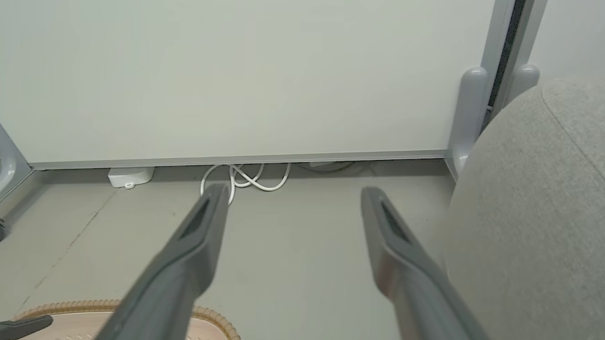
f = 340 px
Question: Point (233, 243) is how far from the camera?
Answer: Roughly 61.1 centimetres.

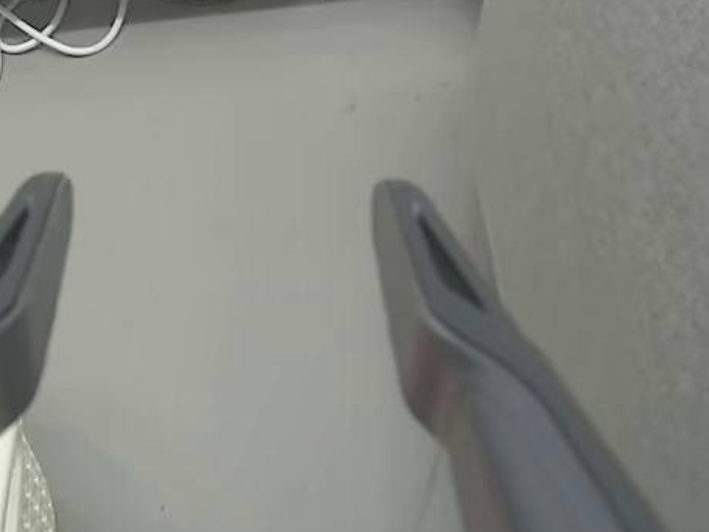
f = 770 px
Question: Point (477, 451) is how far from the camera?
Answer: Roughly 7.7 centimetres.

